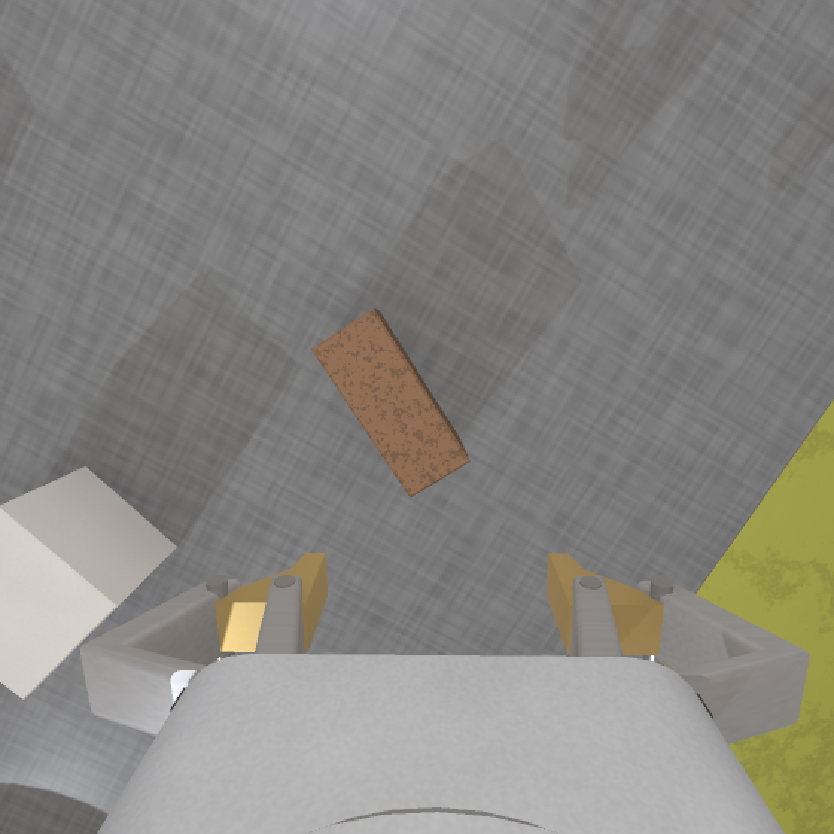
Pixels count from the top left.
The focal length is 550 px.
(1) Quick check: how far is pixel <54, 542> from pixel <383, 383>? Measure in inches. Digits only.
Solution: 4.3
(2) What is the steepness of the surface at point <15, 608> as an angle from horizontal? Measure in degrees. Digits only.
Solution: 0
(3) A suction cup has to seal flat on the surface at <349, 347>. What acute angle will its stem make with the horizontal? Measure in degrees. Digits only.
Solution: 90
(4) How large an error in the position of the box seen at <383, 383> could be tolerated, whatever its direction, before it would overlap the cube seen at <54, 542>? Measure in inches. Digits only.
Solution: 3.6
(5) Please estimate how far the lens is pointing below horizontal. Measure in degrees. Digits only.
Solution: 80
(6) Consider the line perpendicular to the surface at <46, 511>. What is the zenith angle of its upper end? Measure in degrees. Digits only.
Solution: 90
